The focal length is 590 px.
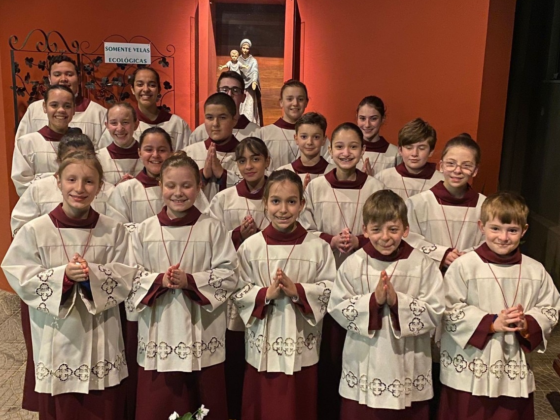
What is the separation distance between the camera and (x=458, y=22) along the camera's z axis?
17.8ft

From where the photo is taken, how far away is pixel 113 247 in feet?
10.6

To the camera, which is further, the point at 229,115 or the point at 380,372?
the point at 229,115

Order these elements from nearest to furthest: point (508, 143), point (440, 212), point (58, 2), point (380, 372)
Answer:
point (380, 372), point (440, 212), point (58, 2), point (508, 143)

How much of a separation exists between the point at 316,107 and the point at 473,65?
153cm

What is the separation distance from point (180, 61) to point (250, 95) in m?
0.87

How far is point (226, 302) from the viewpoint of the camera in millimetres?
3351

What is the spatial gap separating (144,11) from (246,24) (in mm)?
1073

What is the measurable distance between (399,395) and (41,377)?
1879 millimetres

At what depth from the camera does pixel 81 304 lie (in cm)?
311

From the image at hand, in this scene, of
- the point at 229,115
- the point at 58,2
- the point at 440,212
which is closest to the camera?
the point at 440,212

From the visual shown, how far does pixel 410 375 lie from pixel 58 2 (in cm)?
498

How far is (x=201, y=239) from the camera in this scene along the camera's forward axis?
328cm

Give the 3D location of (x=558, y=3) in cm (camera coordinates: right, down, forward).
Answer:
(323, -239, 685)

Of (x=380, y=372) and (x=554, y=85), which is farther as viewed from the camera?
(x=554, y=85)

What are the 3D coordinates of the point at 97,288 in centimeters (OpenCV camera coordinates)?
(-94, 41, 305)

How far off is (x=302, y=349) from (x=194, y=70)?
12.0ft

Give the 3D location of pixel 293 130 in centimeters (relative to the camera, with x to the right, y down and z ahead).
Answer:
(11, -67, 495)

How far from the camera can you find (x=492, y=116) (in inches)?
221

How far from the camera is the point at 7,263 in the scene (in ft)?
10.1

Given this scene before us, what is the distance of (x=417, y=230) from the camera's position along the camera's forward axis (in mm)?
3814

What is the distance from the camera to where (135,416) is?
136 inches

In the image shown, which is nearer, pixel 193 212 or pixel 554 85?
pixel 193 212
